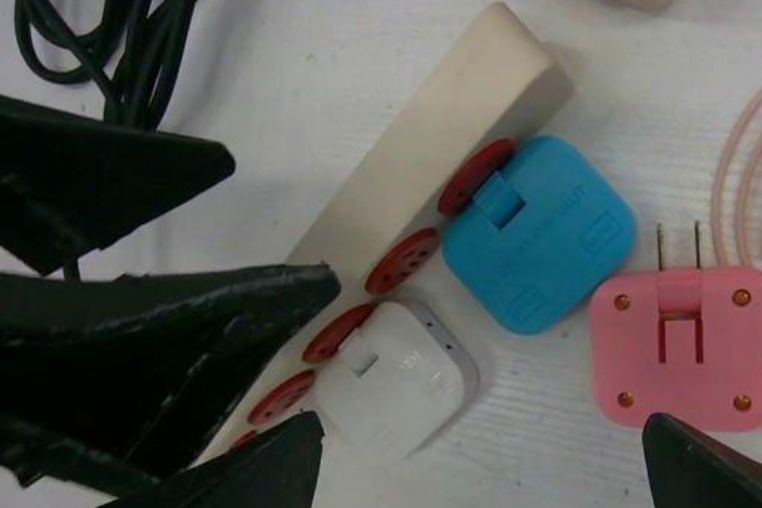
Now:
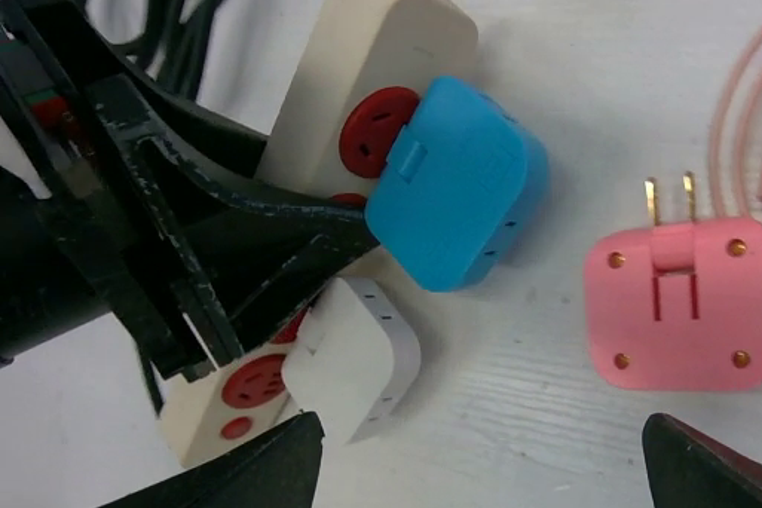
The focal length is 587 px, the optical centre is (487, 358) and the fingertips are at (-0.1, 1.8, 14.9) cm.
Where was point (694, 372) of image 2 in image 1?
[696, 412]
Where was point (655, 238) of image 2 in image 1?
[662, 283]
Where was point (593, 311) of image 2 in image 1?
[597, 349]
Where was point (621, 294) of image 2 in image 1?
[627, 335]
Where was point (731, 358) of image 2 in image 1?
[733, 402]
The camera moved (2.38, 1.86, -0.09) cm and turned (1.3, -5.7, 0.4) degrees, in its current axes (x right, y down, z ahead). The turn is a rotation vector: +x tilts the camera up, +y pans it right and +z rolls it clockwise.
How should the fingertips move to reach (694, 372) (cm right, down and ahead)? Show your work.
In image 1: (696, 412)
Lens distortion: small
Corrected for the turn = (696, 412) rotated by (-1.3, 5.7, -0.4) degrees = (765, 426)
Parallax in x = 765 - 694 = 71 px
Pixels from centre = 765 - 487 = 278 px
Depth = (focal length * move right - pixels from centre * move ahead) / parallax = (587 * 2.38 - 278 * (-0.09)) / 71 = (1397.06 - (-25.02)) / 71 = 1422.08 / 71 = 20.0 cm
Right of the camera = (x - centre x) * depth / focal length = (694 - 487) * 20.0 / 587 = 7.1 cm
Down from the camera = (y - centre y) * depth / focal length = (372 - 358) * 20.0 / 587 = 0.5 cm
Offset = (right, down, depth) - fingertips = (7.1, 0.5, 20.0) - (-0.1, 1.8, 14.9) = (7.2, -1.3, 5.1) cm
Would closing now pinch that exact spot? no
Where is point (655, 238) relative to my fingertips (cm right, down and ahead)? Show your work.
In image 1: (662, 283)
Lens distortion: small
Corrected for the turn = (662, 283) rotated by (-1.3, 5.7, -0.4) degrees = (727, 293)
Parallax in x = 727 - 655 = 72 px
Pixels from centre = 727 - 487 = 240 px
Depth = (focal length * move right - pixels from centre * move ahead) / parallax = (587 * 2.38 - 240 * (-0.09)) / 72 = (1397.06 - (-21.6)) / 72 = 1418.66 / 72 = 19.7 cm
Right of the camera = (x - centre x) * depth / focal length = (655 - 487) * 19.7 / 587 = 5.6 cm
Down from the camera = (y - centre y) * depth / focal length = (238 - 358) * 19.7 / 587 = -4.0 cm
Offset = (right, down, depth) - fingertips = (5.6, -4.0, 19.7) - (-0.1, 1.8, 14.9) = (5.7, -5.8, 4.8) cm
Would closing now pinch that exact spot? no
